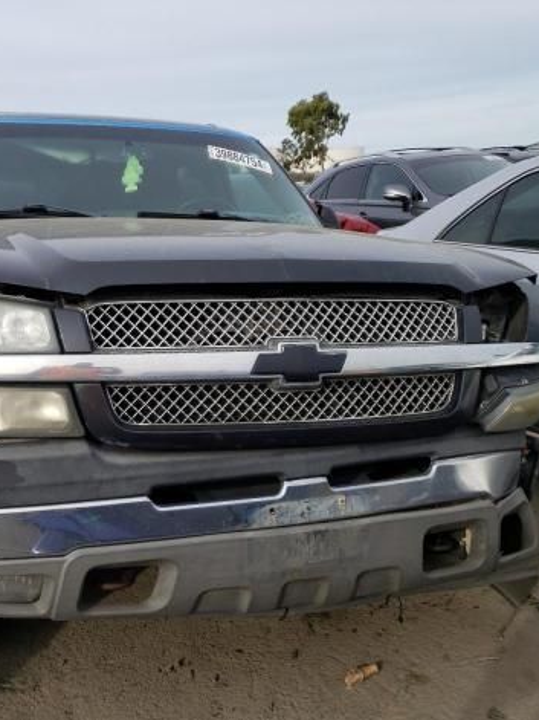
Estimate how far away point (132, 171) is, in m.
3.236
